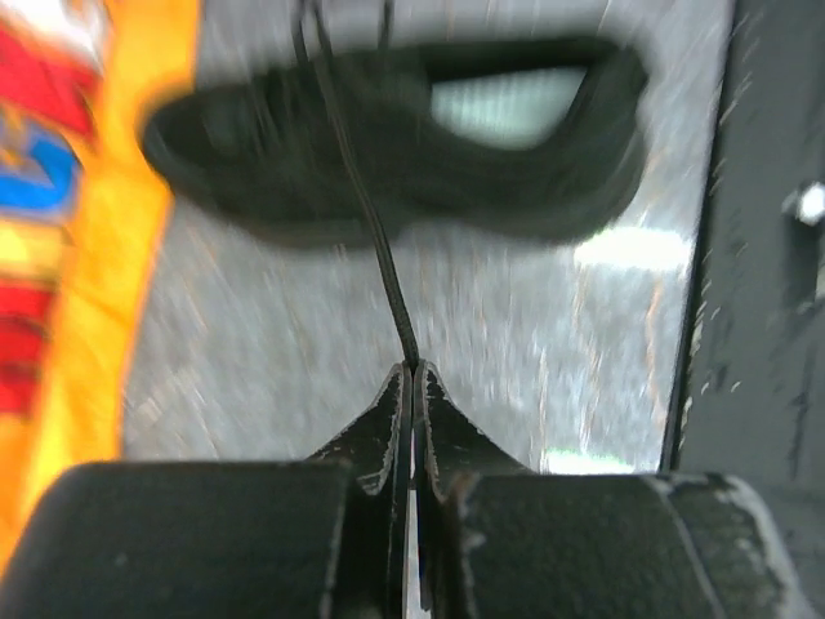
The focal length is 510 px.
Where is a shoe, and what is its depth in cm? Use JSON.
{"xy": [250, 147], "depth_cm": 25.3}
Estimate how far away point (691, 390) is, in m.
0.286
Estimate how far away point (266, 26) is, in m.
0.341
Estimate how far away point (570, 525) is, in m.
0.031
